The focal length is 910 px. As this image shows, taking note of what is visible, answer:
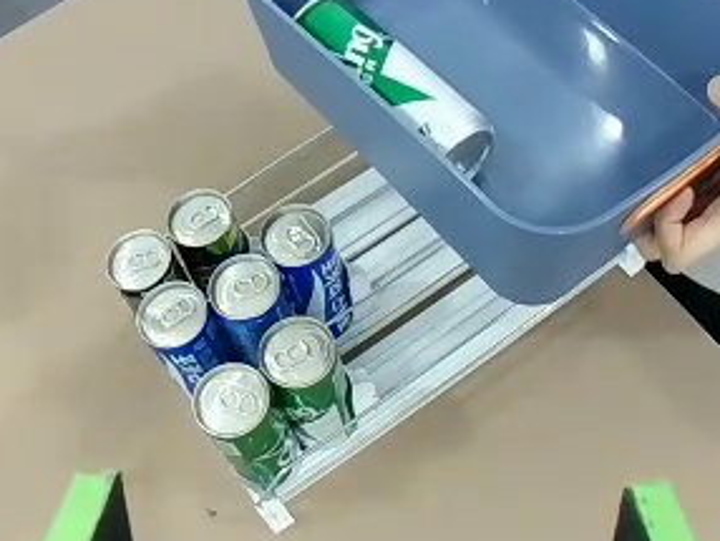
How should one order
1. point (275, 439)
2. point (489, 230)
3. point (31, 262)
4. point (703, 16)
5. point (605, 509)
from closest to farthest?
point (489, 230)
point (703, 16)
point (275, 439)
point (605, 509)
point (31, 262)

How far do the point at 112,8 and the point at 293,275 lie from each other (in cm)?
51.9

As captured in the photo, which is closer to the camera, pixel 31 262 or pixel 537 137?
pixel 537 137

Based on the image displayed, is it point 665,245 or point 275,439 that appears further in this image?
point 275,439

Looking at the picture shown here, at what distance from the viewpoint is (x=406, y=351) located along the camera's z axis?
0.73 m

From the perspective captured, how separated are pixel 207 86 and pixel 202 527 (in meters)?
0.45

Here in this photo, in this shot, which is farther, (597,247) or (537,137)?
(537,137)

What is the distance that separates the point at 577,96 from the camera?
530mm

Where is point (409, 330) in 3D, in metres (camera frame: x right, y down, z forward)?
(0.040, 0.050, 0.744)

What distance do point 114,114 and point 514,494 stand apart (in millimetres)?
552

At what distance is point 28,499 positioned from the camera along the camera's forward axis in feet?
2.34

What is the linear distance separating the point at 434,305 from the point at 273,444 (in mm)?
203

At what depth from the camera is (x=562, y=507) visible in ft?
2.17

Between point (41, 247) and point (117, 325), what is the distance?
0.413 feet

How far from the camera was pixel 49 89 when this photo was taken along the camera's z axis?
93.6 centimetres

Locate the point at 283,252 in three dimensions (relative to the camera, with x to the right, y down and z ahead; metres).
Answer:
(-0.054, -0.012, 0.637)

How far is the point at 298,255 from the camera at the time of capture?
634mm

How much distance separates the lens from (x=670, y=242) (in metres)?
0.46

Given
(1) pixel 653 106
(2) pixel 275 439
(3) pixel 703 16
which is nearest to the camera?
(3) pixel 703 16

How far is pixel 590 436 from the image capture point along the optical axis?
686 mm

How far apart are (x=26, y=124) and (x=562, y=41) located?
2.002 feet

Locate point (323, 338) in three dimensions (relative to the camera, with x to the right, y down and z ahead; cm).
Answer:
(-2.4, 4.5, 59.8)

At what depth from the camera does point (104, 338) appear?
0.78 meters
